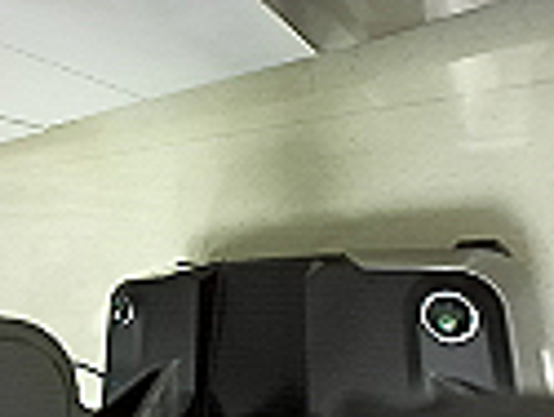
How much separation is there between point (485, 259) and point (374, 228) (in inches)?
11.87

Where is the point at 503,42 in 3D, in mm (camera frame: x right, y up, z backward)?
(378, 280, -708)

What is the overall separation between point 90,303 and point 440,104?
109.9cm

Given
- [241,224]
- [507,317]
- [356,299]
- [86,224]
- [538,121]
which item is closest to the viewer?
[507,317]

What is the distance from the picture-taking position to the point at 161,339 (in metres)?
0.66

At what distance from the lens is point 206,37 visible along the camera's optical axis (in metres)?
0.71

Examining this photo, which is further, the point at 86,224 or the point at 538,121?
the point at 86,224

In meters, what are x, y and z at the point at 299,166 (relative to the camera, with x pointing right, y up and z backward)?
(0.046, 0.091, -0.867)

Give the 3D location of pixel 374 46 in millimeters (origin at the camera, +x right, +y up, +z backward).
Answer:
(191, 320, -810)

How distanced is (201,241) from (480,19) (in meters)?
0.73

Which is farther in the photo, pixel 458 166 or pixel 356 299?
pixel 458 166

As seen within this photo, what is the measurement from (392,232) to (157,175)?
0.65m

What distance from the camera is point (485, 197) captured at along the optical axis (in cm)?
70.2

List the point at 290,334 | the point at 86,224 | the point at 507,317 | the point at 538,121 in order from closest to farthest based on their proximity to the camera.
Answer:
the point at 507,317 → the point at 290,334 → the point at 538,121 → the point at 86,224

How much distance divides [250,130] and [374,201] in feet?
1.11

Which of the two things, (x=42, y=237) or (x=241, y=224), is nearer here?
(x=241, y=224)

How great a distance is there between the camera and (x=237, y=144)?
957 millimetres

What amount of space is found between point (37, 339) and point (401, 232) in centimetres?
64.2

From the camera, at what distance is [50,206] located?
53.92 inches

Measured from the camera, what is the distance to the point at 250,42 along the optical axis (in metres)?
0.72

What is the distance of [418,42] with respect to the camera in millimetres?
772

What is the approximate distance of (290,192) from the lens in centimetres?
87.3

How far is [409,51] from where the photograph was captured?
0.78 m
